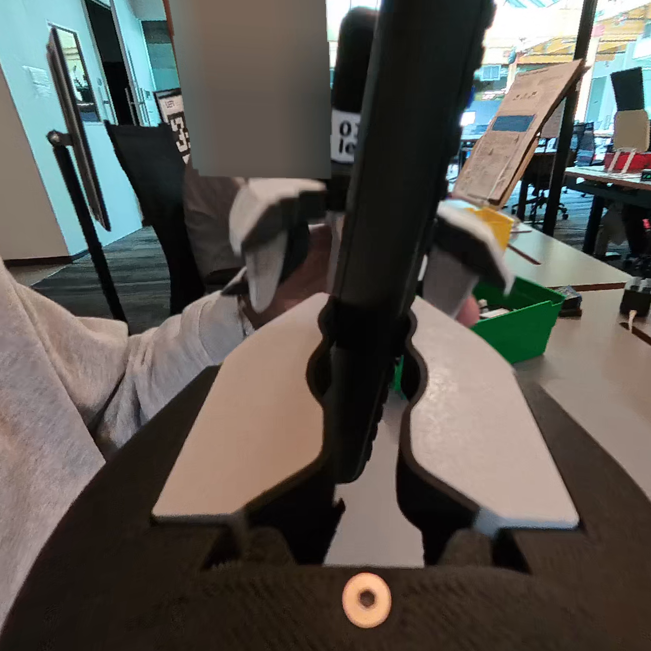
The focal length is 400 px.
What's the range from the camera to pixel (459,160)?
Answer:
Somewhere near 371 cm.
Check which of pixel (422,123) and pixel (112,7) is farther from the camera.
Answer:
Pixel (112,7) lies farther out.
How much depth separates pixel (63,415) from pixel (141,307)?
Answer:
256 cm.
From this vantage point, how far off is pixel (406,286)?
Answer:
Around 11 cm.
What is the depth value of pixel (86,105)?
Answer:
That's 441 cm.
